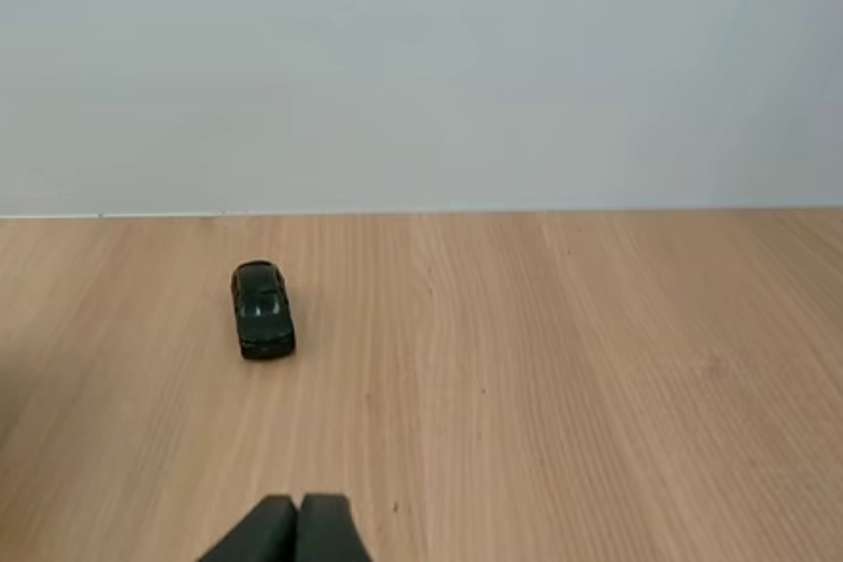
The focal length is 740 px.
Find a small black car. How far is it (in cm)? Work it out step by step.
Location: (260, 299)
Edge pixels: (236, 314), (287, 305)
Apparent size = √((287 − 236)² + (314 − 305)²) = 52 px
True size ≈ 2.5 cm
Depth = focal length × true size ÷ apparent size = 740 × 2.5 ÷ 52 = 35.6 cm
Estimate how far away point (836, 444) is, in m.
0.307
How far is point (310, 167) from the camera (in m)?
0.468
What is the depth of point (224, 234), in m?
0.463
